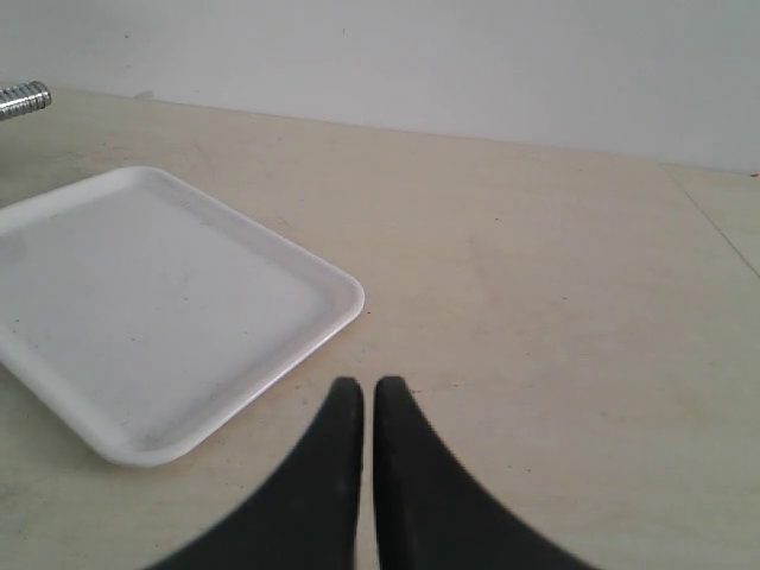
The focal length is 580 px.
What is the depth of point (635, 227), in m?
0.542
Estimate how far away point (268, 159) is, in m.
0.582
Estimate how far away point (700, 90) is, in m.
0.625
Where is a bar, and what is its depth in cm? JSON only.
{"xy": [24, 97], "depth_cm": 49.3}
